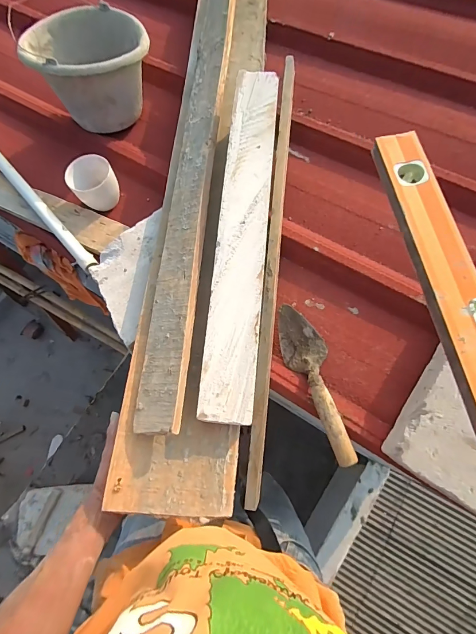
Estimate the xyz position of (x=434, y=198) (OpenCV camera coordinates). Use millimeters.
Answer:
(270, -162, 452)

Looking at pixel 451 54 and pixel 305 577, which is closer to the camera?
pixel 305 577

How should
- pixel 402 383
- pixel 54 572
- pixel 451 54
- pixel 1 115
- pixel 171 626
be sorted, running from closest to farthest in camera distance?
pixel 171 626
pixel 54 572
pixel 402 383
pixel 451 54
pixel 1 115

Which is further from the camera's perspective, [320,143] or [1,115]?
[1,115]

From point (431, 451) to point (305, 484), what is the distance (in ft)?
2.919

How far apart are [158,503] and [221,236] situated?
0.384 metres

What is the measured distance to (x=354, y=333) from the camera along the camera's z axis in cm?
59.8

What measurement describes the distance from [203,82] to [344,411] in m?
0.713

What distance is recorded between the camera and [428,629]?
817 millimetres

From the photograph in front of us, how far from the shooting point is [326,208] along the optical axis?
687 millimetres

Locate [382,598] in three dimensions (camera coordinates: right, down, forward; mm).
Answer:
(396, 770, 901)

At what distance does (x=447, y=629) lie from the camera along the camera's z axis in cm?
79.1

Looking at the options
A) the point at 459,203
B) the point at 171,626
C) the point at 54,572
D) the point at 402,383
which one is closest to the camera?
the point at 171,626

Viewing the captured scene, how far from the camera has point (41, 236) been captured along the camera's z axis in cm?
76.8

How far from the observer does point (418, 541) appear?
2.943ft

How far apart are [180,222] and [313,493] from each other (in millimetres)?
1127

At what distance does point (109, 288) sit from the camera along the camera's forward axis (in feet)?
1.950

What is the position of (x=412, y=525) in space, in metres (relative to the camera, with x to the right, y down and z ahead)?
(0.488, 0.583, 0.921)

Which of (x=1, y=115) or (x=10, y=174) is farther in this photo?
(x=1, y=115)

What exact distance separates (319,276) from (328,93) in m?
0.487

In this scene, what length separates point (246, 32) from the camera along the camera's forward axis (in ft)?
2.673

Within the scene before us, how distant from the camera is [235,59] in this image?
763 millimetres

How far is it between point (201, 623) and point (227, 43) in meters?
0.932
